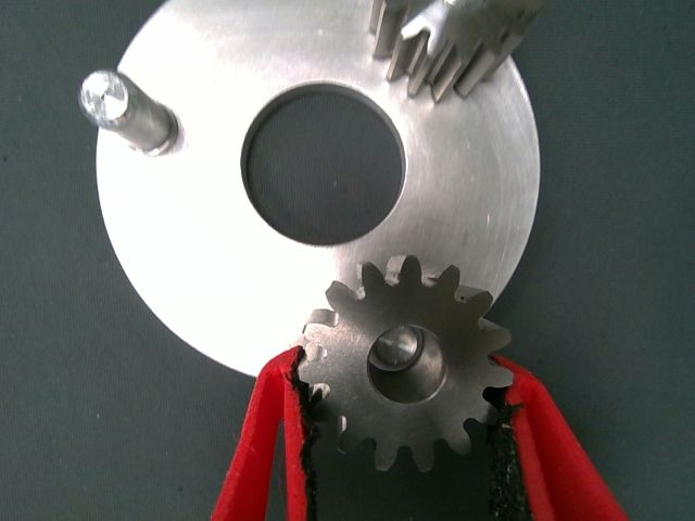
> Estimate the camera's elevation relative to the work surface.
The camera is at 13.2 cm.
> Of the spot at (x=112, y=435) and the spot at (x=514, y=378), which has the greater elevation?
It's the spot at (x=514, y=378).
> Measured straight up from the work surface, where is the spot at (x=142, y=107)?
Its height is 2.5 cm.
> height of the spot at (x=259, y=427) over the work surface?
It's 5.7 cm up.
